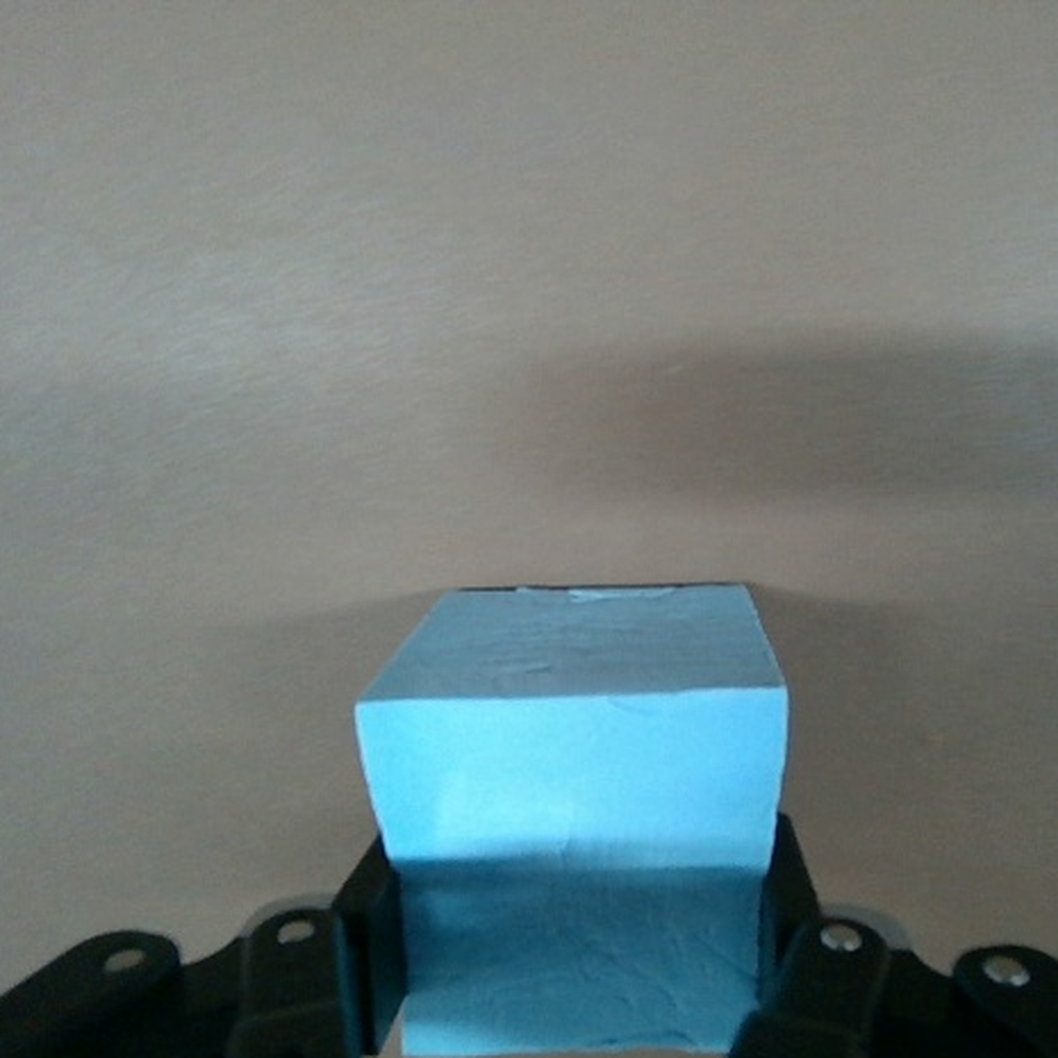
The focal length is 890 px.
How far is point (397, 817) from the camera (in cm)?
13.3
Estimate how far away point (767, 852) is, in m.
0.14
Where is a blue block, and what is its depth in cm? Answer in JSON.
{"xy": [576, 749], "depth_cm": 13.0}
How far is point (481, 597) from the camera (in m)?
0.18
